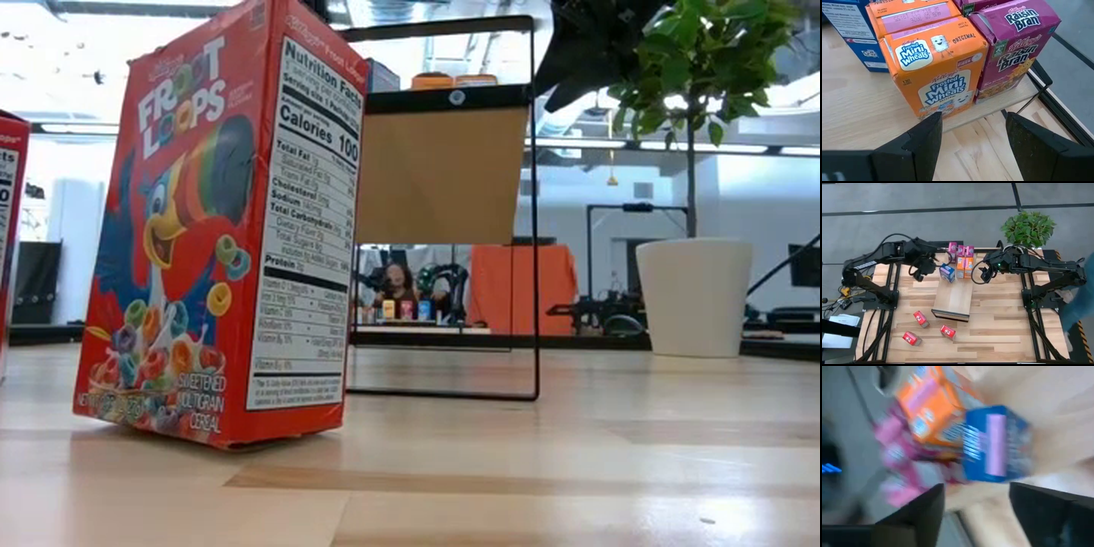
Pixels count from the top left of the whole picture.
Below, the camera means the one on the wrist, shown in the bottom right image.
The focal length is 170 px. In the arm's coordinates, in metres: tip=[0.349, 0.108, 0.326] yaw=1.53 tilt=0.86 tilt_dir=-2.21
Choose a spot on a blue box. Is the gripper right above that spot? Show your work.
Blue box: pixel (995, 444)
Going straight down, the gripper lands at: (1052, 483)
Gap right in the image ≈ -0.020 m
Gap up in the image ≈ 0.041 m
Image right, in the arm's axes = (cos(yaw), sin(yaw)) = (cos(1.53), sin(1.53)) = (0.041, 0.999)
Image up, in the arm's axes = (-sin(yaw), cos(yaw)) = (-0.999, 0.041)
Move = gap right × image right + gap up × image up = -0.020 × (0.041, 0.999) + 0.041 × (-0.999, 0.041) = (-0.042, -0.018) m
Target = tip + move = (0.349, 0.108) + (-0.042, -0.018) = (0.307, 0.090) m
Distance to move = √((-0.042)² + (-0.018)²) = 0.046 m
Lined up (within 0.02 m)? 0.046 ≥ 0.02, so no
